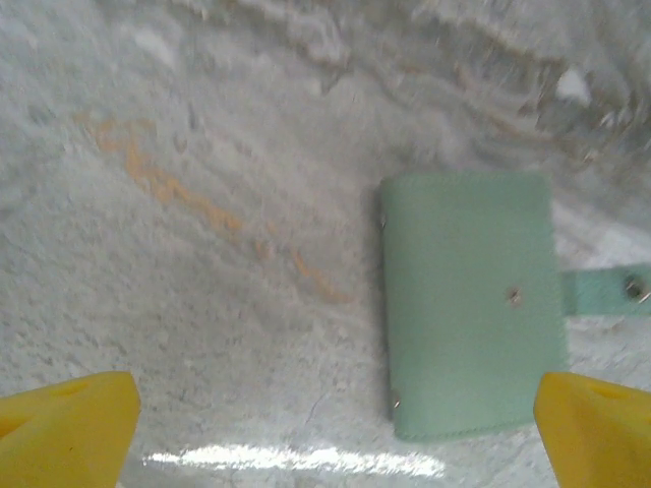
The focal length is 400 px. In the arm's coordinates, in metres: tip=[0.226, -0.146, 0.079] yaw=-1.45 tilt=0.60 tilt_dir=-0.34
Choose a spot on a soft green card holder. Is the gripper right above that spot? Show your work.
Soft green card holder: pixel (480, 299)
Where the gripper would land: (285, 346)
Offset right in the picture: about 0.074 m
Offset up in the picture: about 0.018 m
Picture right, in the arm's axes = (cos(yaw), sin(yaw)) = (cos(-1.45), sin(-1.45)) = (0.121, -0.993)
Picture up, in the arm's axes = (-sin(yaw), cos(yaw)) = (0.993, 0.121)
Move = offset right * picture right + offset up * picture up = 0.074 * (0.121, -0.993) + 0.018 * (0.993, 0.121) = (0.027, -0.071) m
Target = tip + move = (0.226, -0.146) + (0.027, -0.071) = (0.253, -0.217) m
Distance to move = sqrt(0.027^2 + (-0.071)^2) = 0.076 m
Lined up (within 0.02 m)? 0.076 >= 0.02, so no
